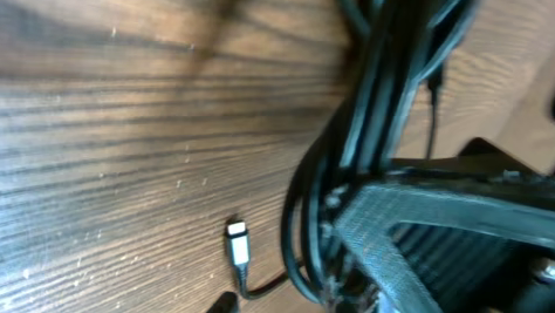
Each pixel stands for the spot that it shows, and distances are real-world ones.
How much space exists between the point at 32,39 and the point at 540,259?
0.448 ft

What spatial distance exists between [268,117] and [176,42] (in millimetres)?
58

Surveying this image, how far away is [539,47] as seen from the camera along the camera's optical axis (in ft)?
1.886

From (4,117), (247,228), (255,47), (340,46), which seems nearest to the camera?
(4,117)

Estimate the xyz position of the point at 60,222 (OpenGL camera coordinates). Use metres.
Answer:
(-0.063, -0.019, -0.111)

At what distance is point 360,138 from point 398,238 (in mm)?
28

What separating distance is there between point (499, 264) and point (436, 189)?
0.034 metres

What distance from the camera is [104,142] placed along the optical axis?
109 mm

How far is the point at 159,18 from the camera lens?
0.334ft

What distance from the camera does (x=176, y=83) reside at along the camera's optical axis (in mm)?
117

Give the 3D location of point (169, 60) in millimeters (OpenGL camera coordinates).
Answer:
(-31, 27, -111)

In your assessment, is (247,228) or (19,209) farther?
(247,228)

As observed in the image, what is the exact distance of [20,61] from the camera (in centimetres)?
8.3

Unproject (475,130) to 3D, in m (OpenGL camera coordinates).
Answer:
(0.290, 0.038, -0.548)

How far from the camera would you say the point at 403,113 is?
94 millimetres

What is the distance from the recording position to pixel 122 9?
0.094 meters

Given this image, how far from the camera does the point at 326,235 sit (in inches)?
4.18

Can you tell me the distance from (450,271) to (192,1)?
10.3cm

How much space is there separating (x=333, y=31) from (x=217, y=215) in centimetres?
9.4

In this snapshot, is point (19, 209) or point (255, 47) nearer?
point (19, 209)

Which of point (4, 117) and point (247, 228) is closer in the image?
point (4, 117)

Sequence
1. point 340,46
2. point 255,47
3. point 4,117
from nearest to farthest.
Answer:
point 4,117
point 255,47
point 340,46

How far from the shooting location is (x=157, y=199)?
13.7 centimetres
